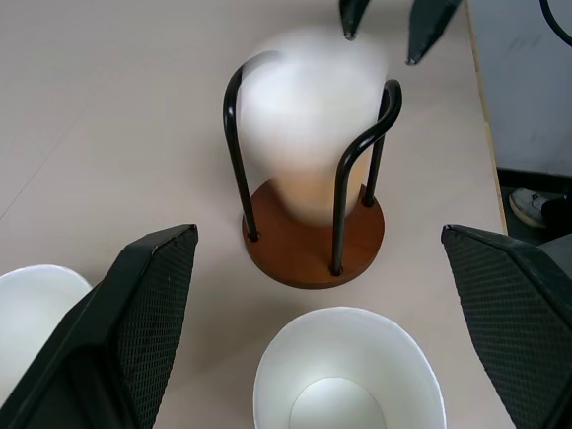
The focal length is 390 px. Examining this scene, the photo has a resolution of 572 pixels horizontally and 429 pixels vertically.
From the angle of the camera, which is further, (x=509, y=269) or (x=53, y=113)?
(x=53, y=113)

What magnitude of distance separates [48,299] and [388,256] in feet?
0.700

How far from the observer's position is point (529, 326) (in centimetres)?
7.0

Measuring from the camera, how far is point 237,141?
0.192 meters

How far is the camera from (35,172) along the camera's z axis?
342 millimetres

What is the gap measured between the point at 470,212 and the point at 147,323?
11.13 inches

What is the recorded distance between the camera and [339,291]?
0.267 metres

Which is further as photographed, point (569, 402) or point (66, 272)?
point (66, 272)

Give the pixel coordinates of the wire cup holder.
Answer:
[315, 247]

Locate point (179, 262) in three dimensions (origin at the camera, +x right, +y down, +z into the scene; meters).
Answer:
(-0.024, 0.011, 0.090)

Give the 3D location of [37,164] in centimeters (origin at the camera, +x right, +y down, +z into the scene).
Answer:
(-22.7, -4.6, 34.7)

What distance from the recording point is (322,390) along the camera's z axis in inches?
8.78

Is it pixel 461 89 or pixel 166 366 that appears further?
pixel 461 89

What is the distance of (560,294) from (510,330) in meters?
0.014

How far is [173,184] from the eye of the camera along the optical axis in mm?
323

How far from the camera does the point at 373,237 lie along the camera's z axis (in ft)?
0.910

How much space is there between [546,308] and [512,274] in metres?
0.010

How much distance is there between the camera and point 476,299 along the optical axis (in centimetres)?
8.9
